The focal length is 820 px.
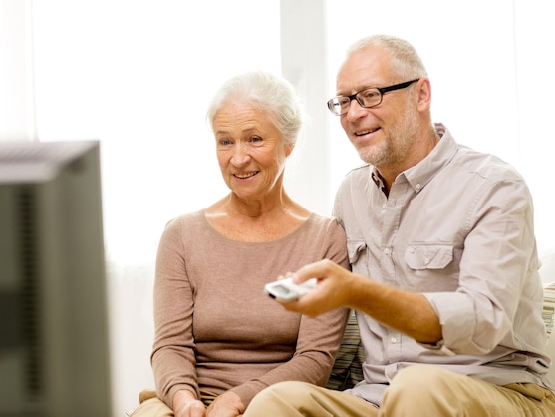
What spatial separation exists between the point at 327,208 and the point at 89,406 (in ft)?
8.03

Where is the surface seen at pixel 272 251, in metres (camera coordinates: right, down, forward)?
(-0.01, 0.11, 2.10)

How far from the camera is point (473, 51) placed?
2.91m

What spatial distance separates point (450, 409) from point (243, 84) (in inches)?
38.9

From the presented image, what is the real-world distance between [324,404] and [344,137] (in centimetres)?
143

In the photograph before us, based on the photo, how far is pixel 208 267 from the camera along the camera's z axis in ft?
6.85

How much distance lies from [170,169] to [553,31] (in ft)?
4.76

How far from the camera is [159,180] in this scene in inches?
118

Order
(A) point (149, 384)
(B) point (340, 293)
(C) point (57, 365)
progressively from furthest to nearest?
(A) point (149, 384) > (B) point (340, 293) > (C) point (57, 365)

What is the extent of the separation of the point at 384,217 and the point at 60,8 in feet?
5.58

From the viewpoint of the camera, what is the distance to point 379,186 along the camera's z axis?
80.9 inches

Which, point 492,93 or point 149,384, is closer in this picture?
point 149,384

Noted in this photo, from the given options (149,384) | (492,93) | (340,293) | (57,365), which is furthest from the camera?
(492,93)

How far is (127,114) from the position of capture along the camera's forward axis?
119 inches

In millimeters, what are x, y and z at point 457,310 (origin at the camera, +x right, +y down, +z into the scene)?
(359, 203, 1623)

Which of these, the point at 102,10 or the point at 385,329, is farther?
the point at 102,10

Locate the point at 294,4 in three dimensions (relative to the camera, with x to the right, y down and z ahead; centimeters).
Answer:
(6, -77, 309)

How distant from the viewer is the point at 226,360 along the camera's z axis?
2056mm

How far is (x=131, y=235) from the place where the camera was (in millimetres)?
2968

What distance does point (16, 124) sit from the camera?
3.03m

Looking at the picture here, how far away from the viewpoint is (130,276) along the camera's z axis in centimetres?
247

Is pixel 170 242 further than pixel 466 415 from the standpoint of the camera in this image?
Yes

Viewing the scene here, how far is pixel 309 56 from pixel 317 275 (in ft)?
5.56
